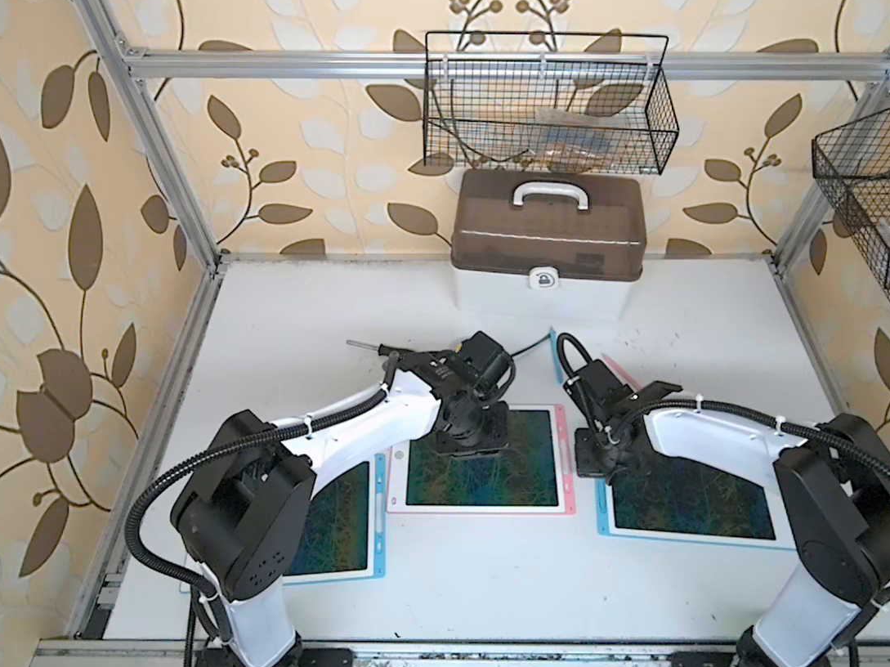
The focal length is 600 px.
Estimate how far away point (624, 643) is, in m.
0.80
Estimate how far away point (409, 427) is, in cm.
60.0
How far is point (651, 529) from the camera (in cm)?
88.2
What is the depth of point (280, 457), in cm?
50.3
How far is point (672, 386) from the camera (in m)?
0.70
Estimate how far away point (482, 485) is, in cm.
92.3
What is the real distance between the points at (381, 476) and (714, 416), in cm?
52.5
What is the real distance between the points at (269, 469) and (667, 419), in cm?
40.4
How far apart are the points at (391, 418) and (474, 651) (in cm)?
41.1
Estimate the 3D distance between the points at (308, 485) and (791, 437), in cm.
41.0
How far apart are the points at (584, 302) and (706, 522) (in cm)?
40.5
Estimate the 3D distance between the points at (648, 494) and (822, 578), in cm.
41.8
